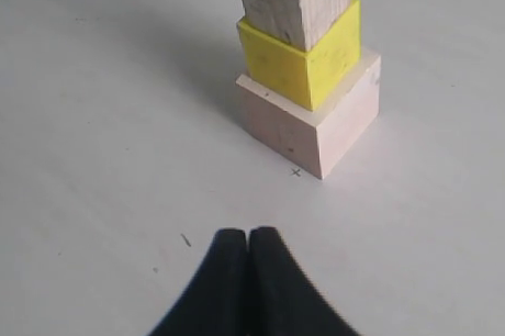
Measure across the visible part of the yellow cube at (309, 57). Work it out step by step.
Actual size: about 8.3 cm
Opposite edges: (248, 69), (359, 49)
Apparent size = sqrt((359 - 248)^2 + (69 - 49)^2) = 113 px
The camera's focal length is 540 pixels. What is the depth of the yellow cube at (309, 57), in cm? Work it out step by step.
Depth = focal length * actual size / apparent size = 540 * 8.3 / 113 = 39.7 cm
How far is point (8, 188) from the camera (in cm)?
50.1
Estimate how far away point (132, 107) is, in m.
0.532
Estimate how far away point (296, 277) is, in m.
0.094
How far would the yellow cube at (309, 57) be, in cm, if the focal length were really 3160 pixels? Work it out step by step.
Depth = focal length * actual size / apparent size = 3160 * 8.3 / 113 = 232.1 cm
